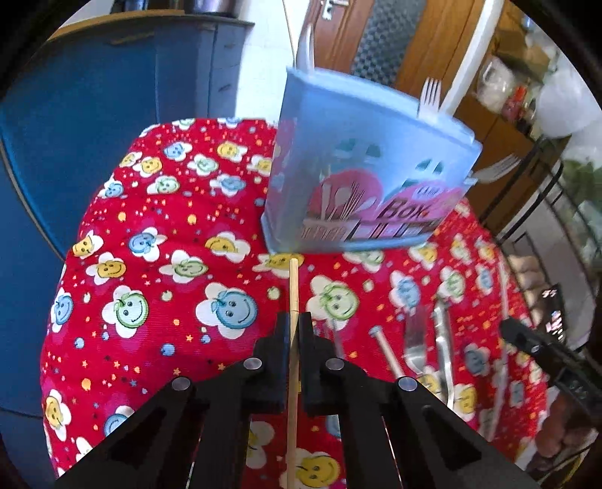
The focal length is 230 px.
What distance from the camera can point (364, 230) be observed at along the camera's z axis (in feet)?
0.58

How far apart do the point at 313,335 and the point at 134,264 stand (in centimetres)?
15.7

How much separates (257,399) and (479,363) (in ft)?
0.74

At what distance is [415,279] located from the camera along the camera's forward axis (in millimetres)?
197

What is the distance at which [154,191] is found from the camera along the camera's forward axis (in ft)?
0.69

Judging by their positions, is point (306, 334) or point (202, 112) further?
point (202, 112)

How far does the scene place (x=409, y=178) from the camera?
137 millimetres

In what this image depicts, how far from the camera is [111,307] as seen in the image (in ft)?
0.40

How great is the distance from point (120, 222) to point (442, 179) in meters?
0.28

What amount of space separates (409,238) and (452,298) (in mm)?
79

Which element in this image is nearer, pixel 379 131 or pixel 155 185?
pixel 379 131

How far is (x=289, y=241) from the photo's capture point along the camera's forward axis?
0.18 m

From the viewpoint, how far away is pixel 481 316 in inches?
7.62

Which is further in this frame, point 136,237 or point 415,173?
point 136,237

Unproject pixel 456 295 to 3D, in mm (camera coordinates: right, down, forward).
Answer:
(169, 40, 203)

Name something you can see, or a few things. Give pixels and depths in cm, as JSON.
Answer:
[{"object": "wooden chopstick", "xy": [292, 286], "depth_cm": 13.3}]

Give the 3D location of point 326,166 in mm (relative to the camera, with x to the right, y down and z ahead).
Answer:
(17, -52, 124)

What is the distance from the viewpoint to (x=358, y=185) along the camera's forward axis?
0.14 m
